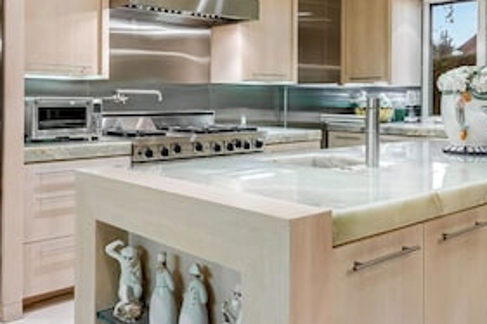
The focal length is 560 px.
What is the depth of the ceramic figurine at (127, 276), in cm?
174.4
